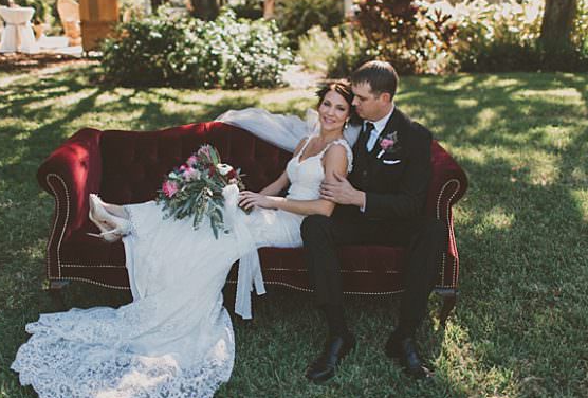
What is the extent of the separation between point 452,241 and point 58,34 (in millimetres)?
21867

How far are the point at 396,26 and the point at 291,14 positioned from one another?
15.8 feet

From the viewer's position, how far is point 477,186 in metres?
6.11

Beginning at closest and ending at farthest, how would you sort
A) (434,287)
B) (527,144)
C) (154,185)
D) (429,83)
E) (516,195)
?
(434,287) → (154,185) → (516,195) → (527,144) → (429,83)

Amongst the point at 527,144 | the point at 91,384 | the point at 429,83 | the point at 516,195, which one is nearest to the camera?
the point at 91,384

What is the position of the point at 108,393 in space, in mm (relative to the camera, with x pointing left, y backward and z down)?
(888, -3007, 928)

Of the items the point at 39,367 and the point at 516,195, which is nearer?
the point at 39,367

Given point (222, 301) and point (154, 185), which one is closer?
point (222, 301)

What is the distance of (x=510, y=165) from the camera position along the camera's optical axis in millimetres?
6662

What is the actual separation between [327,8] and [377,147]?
42.2 feet

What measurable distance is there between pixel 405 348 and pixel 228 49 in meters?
8.13

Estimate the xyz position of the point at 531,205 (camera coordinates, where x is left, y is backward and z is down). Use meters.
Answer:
(-2.07, -5.60, 0.06)

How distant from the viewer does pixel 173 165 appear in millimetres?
4558

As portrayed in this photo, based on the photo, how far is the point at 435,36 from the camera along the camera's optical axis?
1173cm

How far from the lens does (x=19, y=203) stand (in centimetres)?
569

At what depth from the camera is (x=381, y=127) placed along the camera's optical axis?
3747 mm

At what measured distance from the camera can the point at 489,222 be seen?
528 centimetres

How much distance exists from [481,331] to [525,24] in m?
10.1

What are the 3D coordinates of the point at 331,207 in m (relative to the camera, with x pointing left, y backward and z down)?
(-0.22, -3.69, 0.05)

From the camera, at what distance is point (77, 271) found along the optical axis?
147 inches

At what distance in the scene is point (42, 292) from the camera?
4.13m

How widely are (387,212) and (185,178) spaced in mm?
1210

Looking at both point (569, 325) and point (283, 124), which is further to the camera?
point (283, 124)
